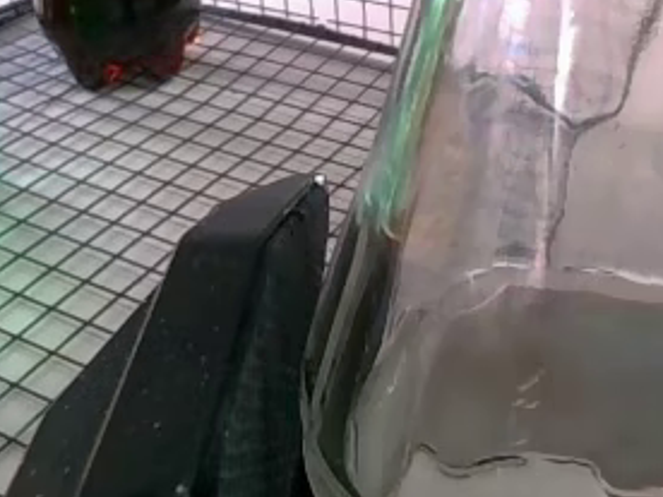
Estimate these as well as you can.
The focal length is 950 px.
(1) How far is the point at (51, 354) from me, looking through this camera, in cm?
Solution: 25.5cm or so.
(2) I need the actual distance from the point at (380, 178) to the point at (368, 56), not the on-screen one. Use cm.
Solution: Straight line: 32.4cm.
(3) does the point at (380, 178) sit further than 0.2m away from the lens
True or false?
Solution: false
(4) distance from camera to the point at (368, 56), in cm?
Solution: That's 39.2cm.
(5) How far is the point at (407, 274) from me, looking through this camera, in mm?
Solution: Around 74mm.
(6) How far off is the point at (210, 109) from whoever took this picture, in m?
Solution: 0.359m or so.
